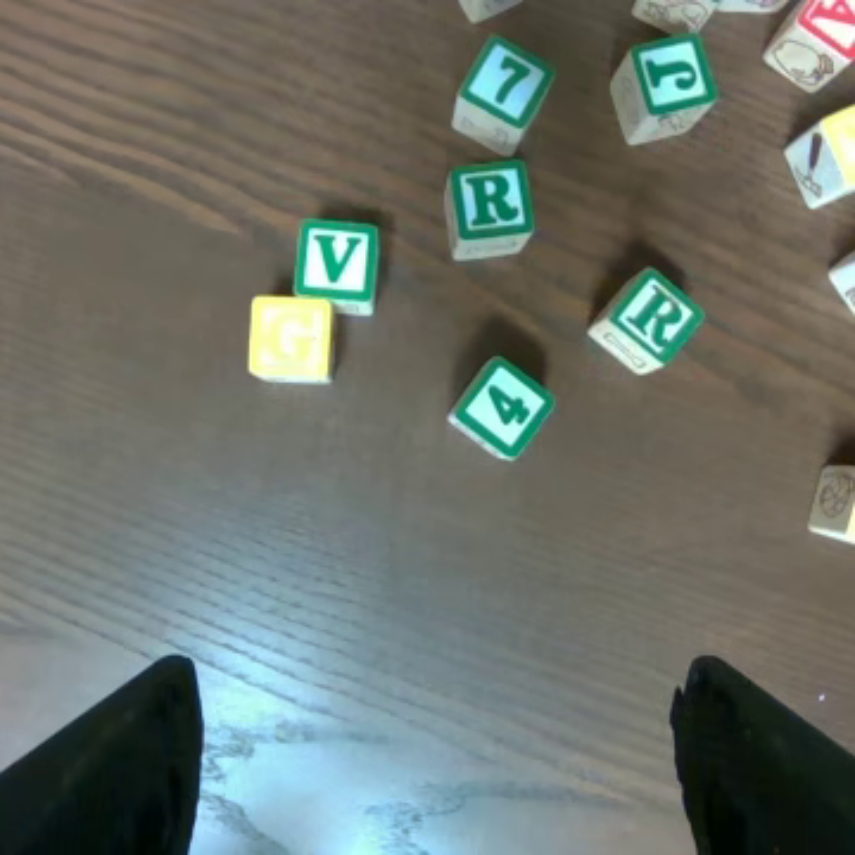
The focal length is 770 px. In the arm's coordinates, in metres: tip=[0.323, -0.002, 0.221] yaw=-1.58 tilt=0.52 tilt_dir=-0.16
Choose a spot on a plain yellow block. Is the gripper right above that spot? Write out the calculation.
Plain yellow block: pixel (288, 333)
Spot straight below the gripper: (384, 539)
Error right in the image: about -0.038 m
Error up in the image: about 0.081 m
Image right, in the arm's axes = (cos(yaw), sin(yaw)) = (cos(-1.58), sin(-1.58)) = (-0.009, -1.000)
Image up, in the arm's axes = (-sin(yaw), cos(yaw)) = (1.000, -0.009)
Move = error right * image right + error up * image up = -0.038 * (-0.009, -1.000) + 0.081 * (1.000, -0.009) = (0.081, 0.037) m
Target = tip + move = (0.323, -0.002) + (0.081, 0.037) = (0.404, 0.035) m
Distance to move = sqrt(0.081^2 + 0.037^2) = 0.089 m
Lined up (within 0.02 m)? 0.089 >= 0.02, so no
